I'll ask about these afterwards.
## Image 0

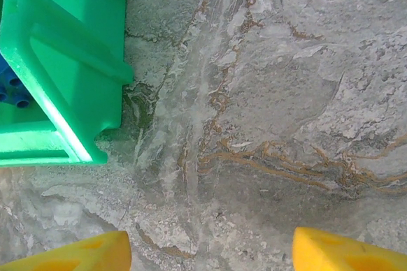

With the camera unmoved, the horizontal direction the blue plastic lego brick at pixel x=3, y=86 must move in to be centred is right.
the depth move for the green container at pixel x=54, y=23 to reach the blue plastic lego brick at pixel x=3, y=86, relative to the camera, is farther
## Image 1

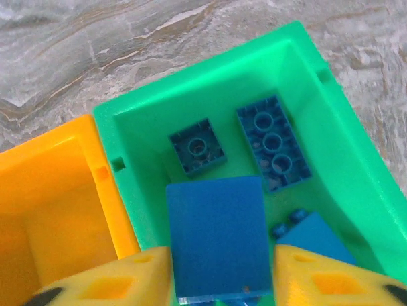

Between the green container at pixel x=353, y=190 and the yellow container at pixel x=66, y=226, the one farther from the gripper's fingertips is the yellow container.
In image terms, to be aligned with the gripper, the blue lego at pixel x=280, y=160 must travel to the left.
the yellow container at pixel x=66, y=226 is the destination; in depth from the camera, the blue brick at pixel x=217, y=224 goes farther
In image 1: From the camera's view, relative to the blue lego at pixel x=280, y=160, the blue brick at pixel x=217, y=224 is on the left.
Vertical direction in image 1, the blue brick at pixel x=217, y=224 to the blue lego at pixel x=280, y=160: up.
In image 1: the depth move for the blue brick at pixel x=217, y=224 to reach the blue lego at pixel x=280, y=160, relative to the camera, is farther
